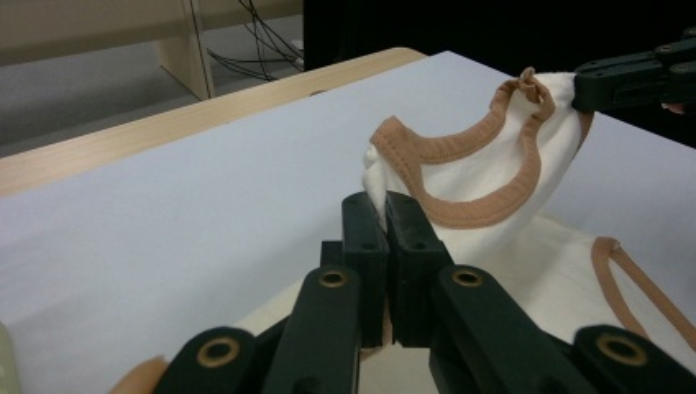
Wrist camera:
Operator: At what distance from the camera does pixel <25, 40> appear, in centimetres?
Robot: 118.9 centimetres, roughly.
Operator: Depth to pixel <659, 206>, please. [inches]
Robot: About 13.2 inches from the camera.
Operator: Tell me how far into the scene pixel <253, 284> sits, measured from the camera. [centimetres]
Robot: About 24.3 centimetres from the camera.
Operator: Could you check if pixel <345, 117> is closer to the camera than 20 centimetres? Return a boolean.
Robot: False
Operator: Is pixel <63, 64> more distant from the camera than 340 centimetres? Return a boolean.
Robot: False
